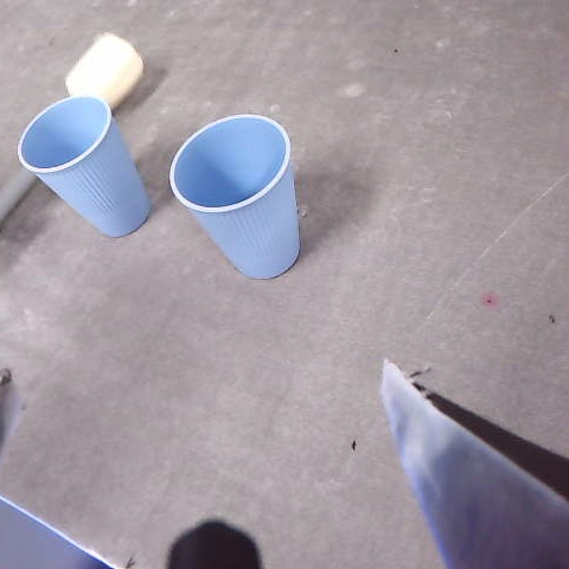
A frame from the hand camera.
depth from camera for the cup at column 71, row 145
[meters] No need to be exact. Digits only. 0.47
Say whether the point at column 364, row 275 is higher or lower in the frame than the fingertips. higher
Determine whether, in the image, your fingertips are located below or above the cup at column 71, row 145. below
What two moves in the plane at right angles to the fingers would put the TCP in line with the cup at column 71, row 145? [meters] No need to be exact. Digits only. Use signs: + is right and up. [-0.12, 0.02]
